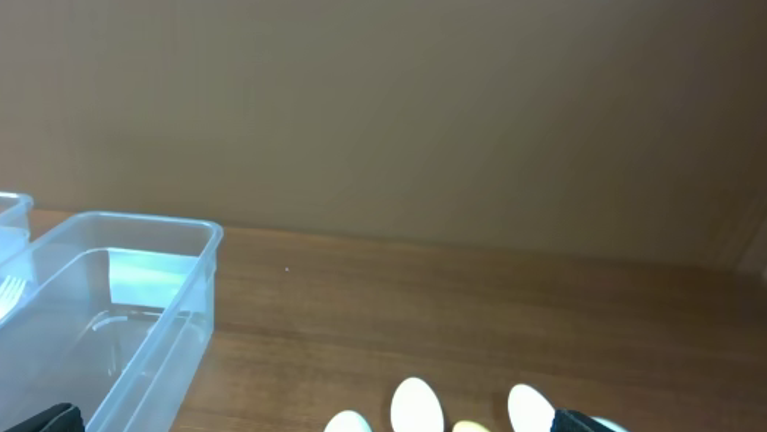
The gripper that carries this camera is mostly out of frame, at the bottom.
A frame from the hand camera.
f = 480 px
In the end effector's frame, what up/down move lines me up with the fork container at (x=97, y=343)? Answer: down: 16.2 cm
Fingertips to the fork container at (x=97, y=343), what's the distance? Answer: 35.9 cm
